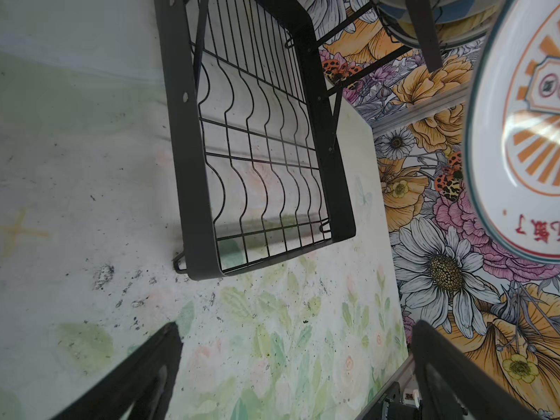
Q: What horizontal-and-vertical displacement aligns the gripper with the plate at <556, 82>? Round it.
A: right 6 in; up 3 in
Q: Forward distance along the tool axis, fingertips to the black dish rack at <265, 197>? Round it.
A: ~10 in
Q: So if I just push forward from here, do I pass within 1.2 in of the black dish rack?
A: no
Q: After going 7 in forward, am I still short of the plate at <556, 82>?
A: no
